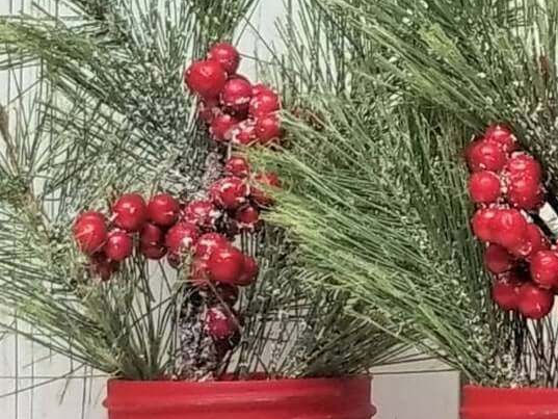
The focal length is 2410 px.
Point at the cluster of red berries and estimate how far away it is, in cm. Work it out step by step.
Pixel: (194, 217)
Edge pixels: (173, 264), (249, 84)
Apparent size = √((249 − 173)² + (264 − 84)²) = 195 px
Real size ≈ 4.8 cm
Depth = focal length × real size / apparent size = 2410 × 4.8 / 195 = 59.3 cm
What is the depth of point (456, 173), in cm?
55.1
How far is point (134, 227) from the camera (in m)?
0.594
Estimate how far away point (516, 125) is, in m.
0.549
